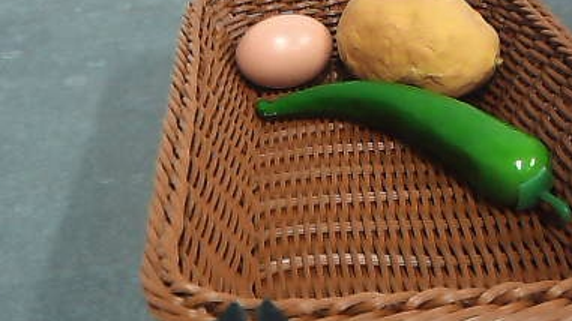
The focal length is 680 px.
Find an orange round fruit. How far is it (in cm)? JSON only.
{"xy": [419, 38], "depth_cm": 35.8}
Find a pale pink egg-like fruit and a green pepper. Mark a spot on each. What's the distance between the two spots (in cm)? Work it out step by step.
Pale pink egg-like fruit: at (286, 50), depth ≈ 39.7 cm
Green pepper: at (437, 128), depth ≈ 31.9 cm
Gap in the image plane ≈ 8.3 cm
Depth gap = 39.7 - 31.9 = 7.8 cm
Total distance = √(gap in the image plane² + depth gap²) = √(8.3² + 7.8²) = 11.4 cm
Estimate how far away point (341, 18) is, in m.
0.399
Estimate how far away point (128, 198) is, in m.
0.351
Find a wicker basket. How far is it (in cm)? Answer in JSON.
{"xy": [209, 246], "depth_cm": 25.7}
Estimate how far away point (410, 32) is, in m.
0.360
